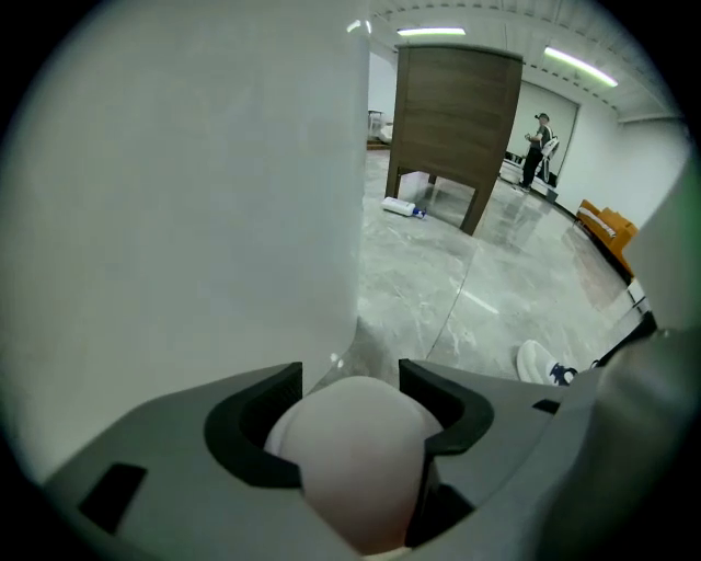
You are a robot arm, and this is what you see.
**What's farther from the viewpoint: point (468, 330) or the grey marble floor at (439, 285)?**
It would be the grey marble floor at (439, 285).

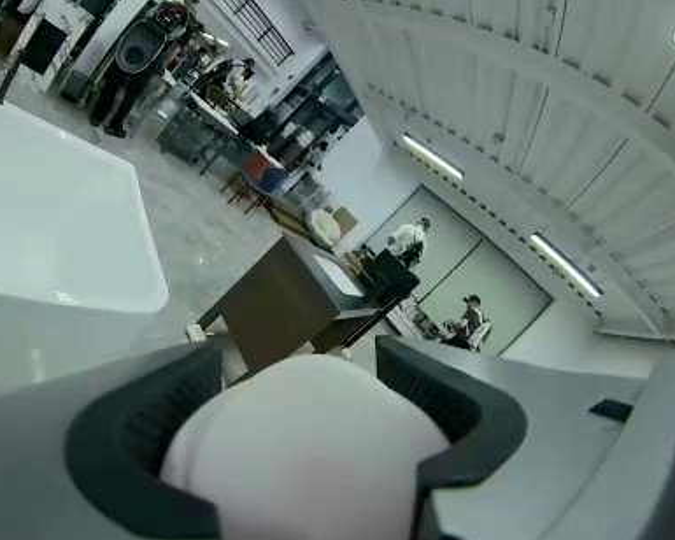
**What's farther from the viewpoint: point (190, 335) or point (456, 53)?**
It would be point (456, 53).

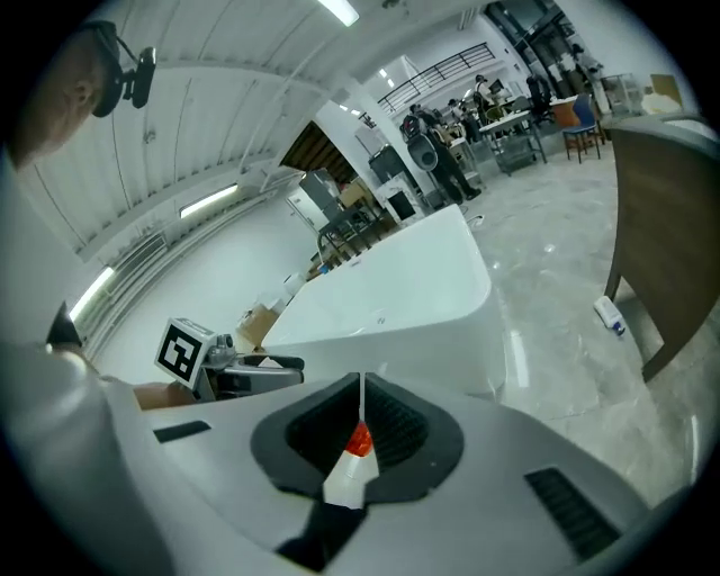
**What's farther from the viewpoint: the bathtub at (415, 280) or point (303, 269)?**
It would be point (303, 269).

